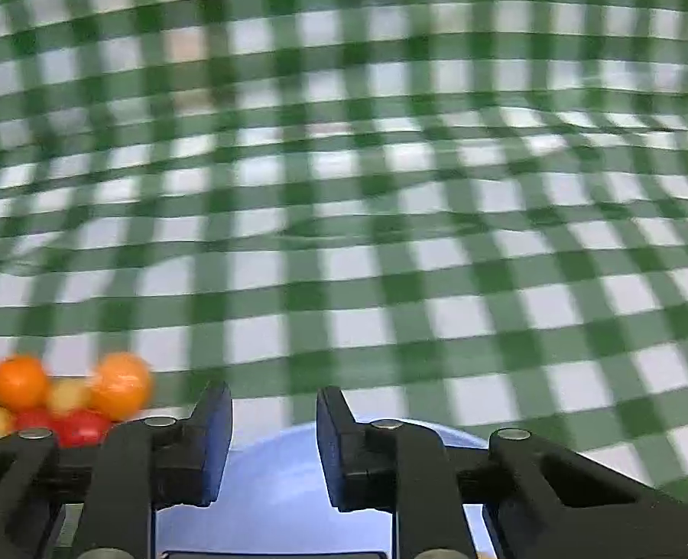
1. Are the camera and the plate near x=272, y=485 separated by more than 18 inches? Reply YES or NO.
NO.
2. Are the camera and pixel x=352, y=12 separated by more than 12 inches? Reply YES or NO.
YES.
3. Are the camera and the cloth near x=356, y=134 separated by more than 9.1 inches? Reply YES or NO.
YES.
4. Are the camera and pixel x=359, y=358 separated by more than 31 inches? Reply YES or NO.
NO.
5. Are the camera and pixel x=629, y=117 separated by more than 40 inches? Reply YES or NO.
NO.
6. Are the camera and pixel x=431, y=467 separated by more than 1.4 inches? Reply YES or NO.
YES.
